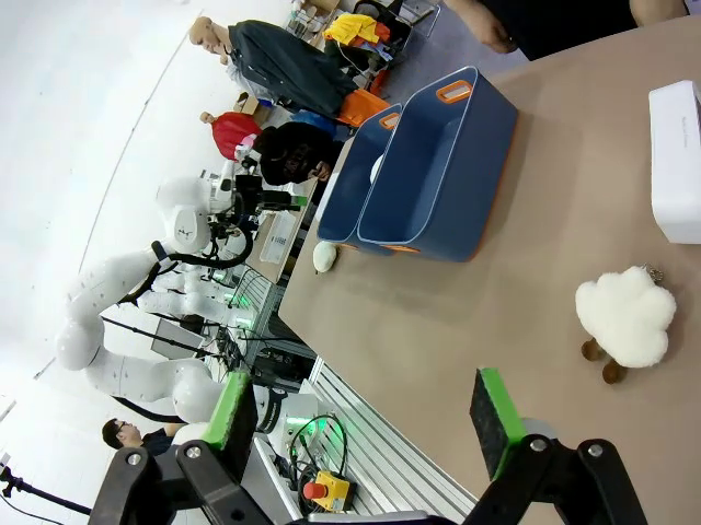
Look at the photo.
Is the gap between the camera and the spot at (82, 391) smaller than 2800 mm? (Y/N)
N.

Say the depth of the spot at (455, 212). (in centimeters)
48.1 cm.

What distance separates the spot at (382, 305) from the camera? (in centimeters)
68.1 cm.

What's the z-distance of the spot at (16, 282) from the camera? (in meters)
3.400 m.

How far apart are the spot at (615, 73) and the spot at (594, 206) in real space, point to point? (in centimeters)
18.8 cm.

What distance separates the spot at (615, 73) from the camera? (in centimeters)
36.9 cm.

